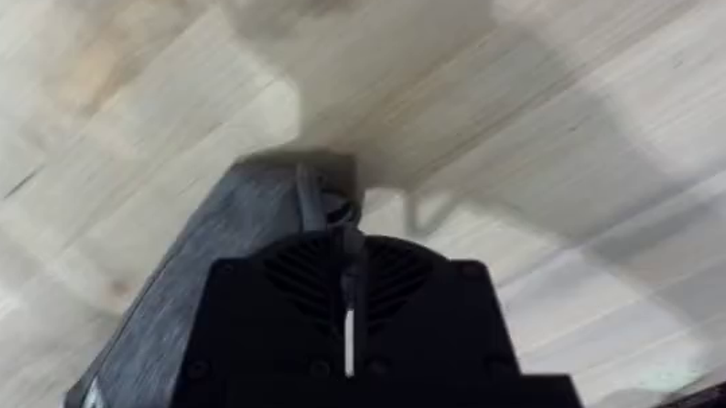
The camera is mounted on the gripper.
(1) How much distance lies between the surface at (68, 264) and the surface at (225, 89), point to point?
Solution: ~161 mm.
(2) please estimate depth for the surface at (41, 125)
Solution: ~265 mm.
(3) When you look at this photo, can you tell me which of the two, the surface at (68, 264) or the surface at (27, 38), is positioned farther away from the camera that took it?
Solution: The surface at (68, 264).
